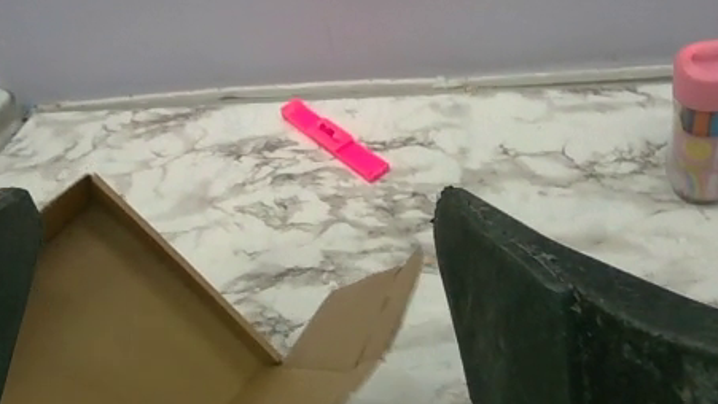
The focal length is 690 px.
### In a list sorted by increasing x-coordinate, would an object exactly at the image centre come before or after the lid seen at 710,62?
Before

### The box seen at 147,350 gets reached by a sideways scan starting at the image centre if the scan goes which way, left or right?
Left

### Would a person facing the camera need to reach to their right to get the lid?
No

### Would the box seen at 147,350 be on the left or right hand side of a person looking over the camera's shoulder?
Left

